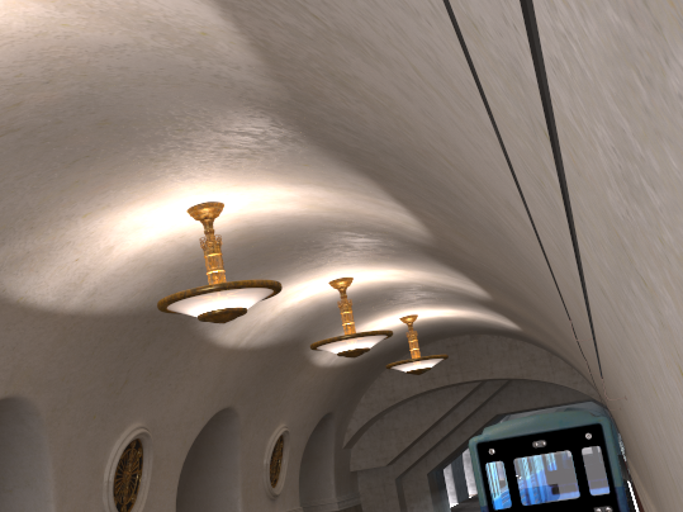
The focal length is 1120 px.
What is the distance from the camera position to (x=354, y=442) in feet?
77.8

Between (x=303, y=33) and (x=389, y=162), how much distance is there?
235 centimetres

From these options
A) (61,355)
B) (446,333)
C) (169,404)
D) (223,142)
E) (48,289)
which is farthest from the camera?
(446,333)

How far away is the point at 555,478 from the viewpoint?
57.5ft

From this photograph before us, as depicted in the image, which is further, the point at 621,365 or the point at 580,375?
the point at 580,375

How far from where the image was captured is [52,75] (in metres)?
5.75

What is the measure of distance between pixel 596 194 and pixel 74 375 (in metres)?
9.95

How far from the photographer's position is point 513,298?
1175cm

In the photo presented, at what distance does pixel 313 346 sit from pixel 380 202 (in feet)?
17.2

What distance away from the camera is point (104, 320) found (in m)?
10.4

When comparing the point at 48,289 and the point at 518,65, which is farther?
the point at 48,289

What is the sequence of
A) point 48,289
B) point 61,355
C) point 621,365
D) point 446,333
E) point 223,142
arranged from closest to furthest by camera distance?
point 621,365 < point 223,142 < point 48,289 < point 61,355 < point 446,333

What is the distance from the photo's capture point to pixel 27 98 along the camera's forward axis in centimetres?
602

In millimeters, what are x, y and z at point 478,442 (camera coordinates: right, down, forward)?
(2138, 2943, 17867)

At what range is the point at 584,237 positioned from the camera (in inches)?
63.9

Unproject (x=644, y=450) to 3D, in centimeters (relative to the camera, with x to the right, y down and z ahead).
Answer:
(122, 79, 467)

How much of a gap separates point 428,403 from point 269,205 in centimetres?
1501

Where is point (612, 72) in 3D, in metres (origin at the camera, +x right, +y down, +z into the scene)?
(0.15, -0.10, 0.64)

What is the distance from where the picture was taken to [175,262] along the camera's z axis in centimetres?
1034

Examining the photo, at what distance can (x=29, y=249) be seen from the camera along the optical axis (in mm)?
8254

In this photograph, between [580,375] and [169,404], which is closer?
[169,404]

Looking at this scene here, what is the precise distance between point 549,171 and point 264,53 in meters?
3.22

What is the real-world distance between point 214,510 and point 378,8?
15083 mm
